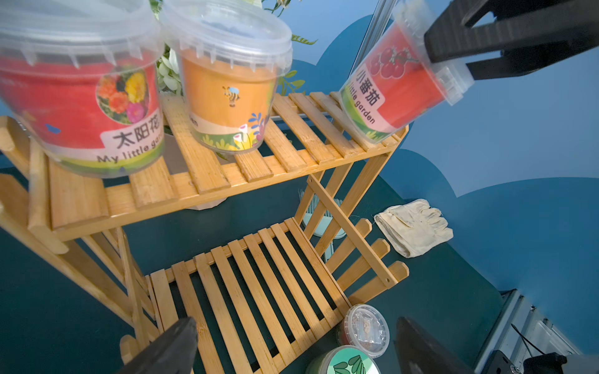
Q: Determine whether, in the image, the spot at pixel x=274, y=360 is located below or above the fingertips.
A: below
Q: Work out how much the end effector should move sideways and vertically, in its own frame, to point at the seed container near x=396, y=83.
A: 6.5 centimetres right / 9.1 centimetres up
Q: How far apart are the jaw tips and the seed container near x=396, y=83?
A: 14.5 centimetres
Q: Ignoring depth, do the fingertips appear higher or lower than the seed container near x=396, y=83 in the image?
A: lower
